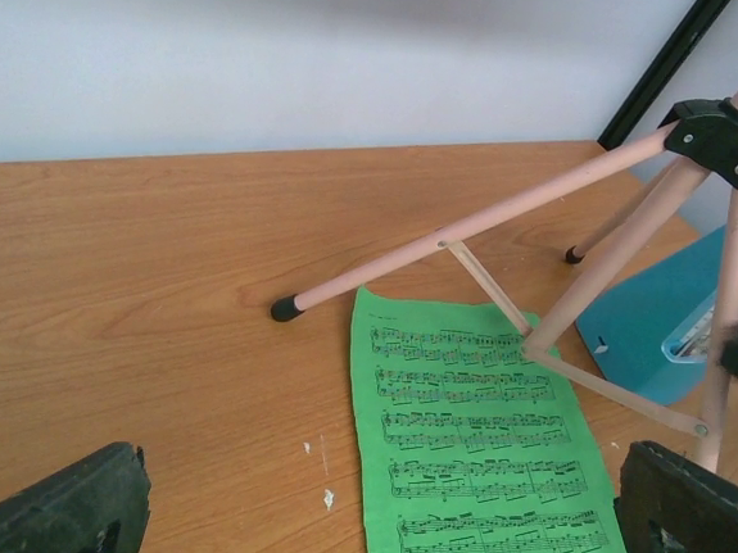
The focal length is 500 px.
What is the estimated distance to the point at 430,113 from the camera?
25.84 inches

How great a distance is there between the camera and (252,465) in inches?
13.10

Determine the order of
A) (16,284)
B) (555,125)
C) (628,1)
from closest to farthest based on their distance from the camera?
1. (16,284)
2. (628,1)
3. (555,125)

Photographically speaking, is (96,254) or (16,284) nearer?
(16,284)

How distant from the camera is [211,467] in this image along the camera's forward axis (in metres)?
0.324

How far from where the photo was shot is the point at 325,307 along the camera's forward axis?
17.45 inches

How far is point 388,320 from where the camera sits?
1.486ft

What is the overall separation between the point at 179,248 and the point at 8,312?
134 mm

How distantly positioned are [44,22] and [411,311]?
381 millimetres

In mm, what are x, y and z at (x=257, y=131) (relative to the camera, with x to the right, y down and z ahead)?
(-123, -160, 559)

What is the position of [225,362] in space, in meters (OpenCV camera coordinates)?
(-0.109, 0.065, 0.379)

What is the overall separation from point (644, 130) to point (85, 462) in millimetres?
955

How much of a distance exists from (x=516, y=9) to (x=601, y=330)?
0.387 meters

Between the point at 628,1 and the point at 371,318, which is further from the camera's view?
the point at 628,1

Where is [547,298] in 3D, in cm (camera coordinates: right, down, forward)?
(19.3, 2.4, 53.9)

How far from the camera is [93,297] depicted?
38.5 centimetres

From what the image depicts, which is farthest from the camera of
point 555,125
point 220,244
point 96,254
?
point 555,125

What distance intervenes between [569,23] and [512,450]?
551 millimetres

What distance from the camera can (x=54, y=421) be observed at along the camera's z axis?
1.038ft

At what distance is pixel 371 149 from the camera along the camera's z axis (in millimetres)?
639

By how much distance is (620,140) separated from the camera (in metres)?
0.871

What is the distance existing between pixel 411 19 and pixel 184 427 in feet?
1.518

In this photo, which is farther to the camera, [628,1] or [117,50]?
[628,1]
